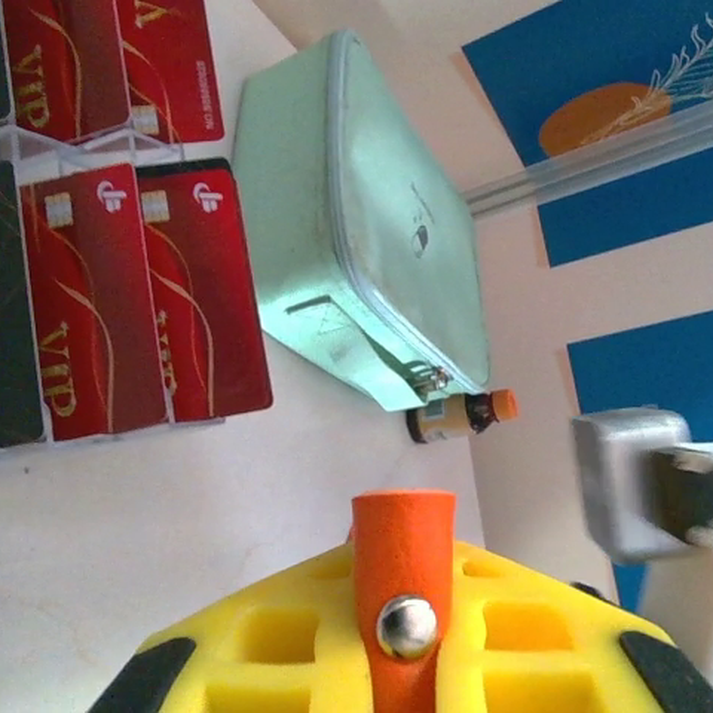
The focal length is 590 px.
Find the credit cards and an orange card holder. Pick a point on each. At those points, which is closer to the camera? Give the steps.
Credit cards: pixel (100, 297), depth: about 18.2 cm
Orange card holder: pixel (401, 557), depth: about 6.1 cm
Comparison: 6.1 < 18.2
Closer: orange card holder
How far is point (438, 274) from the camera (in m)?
0.49
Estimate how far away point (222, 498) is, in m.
0.32
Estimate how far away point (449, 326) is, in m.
0.47
